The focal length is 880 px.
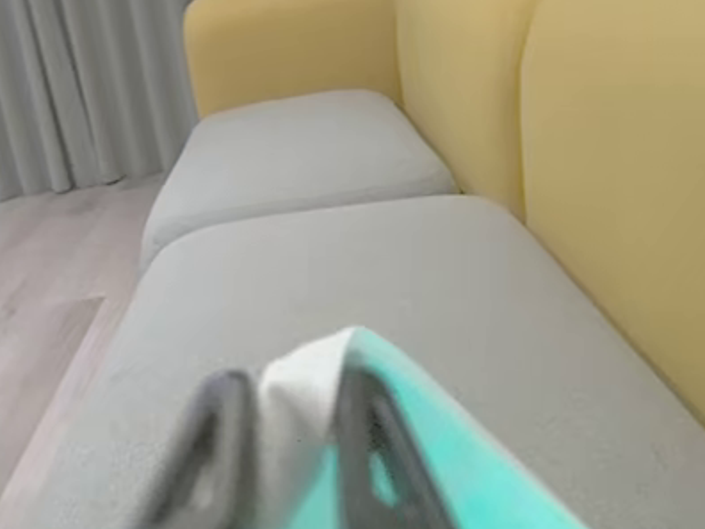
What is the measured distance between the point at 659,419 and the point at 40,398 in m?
1.272

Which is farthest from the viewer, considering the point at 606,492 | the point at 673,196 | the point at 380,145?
the point at 380,145

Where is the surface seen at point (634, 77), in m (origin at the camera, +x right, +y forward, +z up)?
(0.272, 0.889, 0.180)

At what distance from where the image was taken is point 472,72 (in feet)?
4.996

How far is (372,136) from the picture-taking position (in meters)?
1.808

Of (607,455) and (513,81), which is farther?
(513,81)

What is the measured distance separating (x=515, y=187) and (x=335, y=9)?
121.6 cm

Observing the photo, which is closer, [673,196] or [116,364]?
[673,196]

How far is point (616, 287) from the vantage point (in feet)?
3.170

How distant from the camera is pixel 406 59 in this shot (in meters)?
2.273

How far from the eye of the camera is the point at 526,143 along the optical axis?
1.318 metres

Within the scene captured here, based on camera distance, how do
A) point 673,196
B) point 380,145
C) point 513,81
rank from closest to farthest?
1. point 673,196
2. point 513,81
3. point 380,145

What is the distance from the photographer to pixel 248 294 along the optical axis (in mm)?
1005

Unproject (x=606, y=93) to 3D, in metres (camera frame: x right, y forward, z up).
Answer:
(0.265, 0.962, 0.178)

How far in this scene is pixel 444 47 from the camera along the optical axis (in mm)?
1767

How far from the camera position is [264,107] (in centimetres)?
235.3

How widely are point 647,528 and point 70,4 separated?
3.107 meters

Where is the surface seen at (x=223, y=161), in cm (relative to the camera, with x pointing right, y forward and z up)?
(-26.4, 179.3, 20.9)

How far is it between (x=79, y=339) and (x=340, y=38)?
1.117 metres

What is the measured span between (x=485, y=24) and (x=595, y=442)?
961 mm

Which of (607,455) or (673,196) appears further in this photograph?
(673,196)

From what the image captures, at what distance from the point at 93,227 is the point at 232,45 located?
2.470 ft

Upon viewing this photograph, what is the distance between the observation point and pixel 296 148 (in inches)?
70.92
